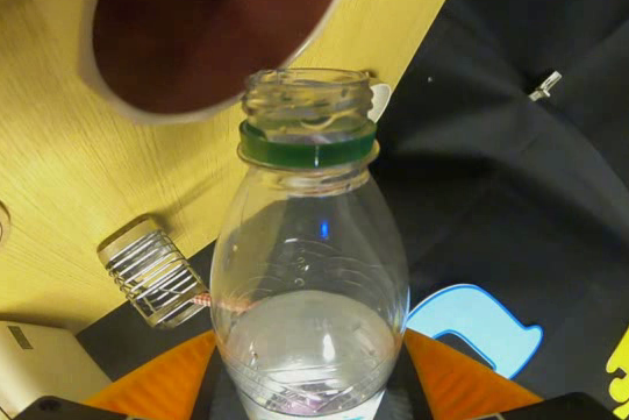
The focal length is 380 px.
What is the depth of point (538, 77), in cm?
81.1
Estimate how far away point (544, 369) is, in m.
0.59
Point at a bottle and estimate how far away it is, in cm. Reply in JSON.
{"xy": [307, 260], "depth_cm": 9.2}
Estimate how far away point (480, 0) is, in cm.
79.0
